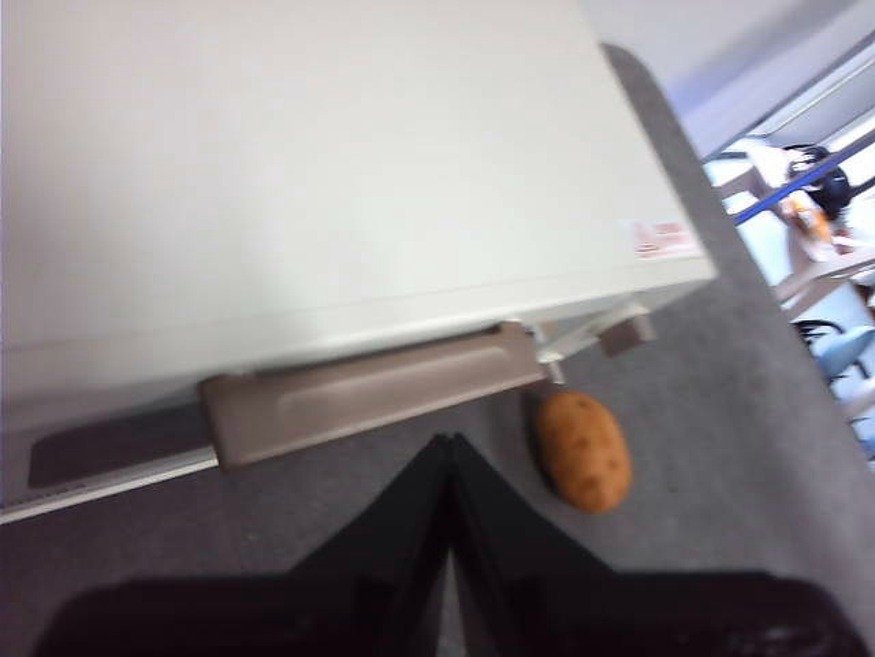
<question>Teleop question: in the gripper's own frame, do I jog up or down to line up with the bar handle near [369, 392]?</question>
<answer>down</answer>
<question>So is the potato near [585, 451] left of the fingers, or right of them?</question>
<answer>right</answer>
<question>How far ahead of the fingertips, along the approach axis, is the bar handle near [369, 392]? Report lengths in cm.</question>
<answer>~8.4 centimetres</answer>
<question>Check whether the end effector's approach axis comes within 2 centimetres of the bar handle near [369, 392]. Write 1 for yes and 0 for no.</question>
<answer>0</answer>
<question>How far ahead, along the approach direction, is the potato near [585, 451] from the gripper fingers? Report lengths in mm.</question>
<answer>~286 millimetres</answer>
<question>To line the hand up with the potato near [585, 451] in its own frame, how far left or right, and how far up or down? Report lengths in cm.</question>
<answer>right 9.9 centimetres, down 16.9 centimetres</answer>
